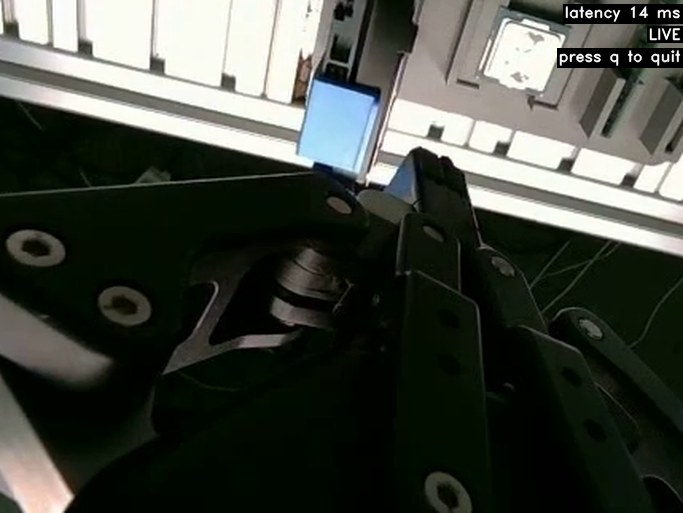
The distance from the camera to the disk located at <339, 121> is 7.4 inches.
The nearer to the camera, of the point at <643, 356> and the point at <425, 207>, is the point at <425, 207>.
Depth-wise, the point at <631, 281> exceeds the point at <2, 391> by 53.0 inches.
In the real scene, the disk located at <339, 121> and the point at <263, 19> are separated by 6.7 inches, point to point.
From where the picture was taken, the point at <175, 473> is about 2.6 inches away.
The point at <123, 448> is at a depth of 2.9 inches.
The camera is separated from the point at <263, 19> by 13.0 inches.
